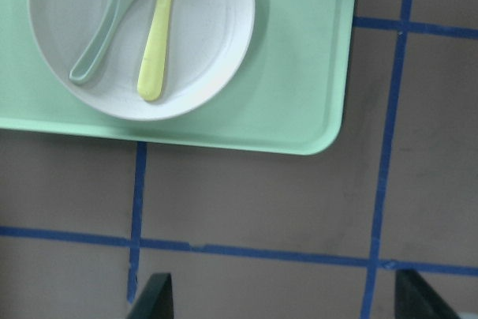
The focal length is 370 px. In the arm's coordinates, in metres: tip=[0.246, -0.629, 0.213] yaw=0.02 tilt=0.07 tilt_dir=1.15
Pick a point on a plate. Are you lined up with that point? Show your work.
Plate: at (214, 28)
Where the gripper would land: (261, 197)
Offset right in the picture ≈ -0.042 m
Offset up in the picture ≈ 0.165 m
Picture right, in the arm's axes = (cos(yaw), sin(yaw)) = (cos(0.02), sin(0.02)) = (1.000, 0.020)
Picture up, in the arm's axes = (-sin(yaw), cos(yaw)) = (-0.020, 1.000)
Move = offset right · picture right + offset up · picture up = -0.042 · (1.000, 0.020) + 0.165 · (-0.020, 1.000) = (-0.045, 0.164) m
Goal = tip + move = (0.246, -0.629) + (-0.045, 0.164) = (0.201, -0.465) m
Distance to move = √((-0.045)² + 0.164²) = 0.170 m
Lined up (within 0.02 m)? 0.170 ≥ 0.02, so no
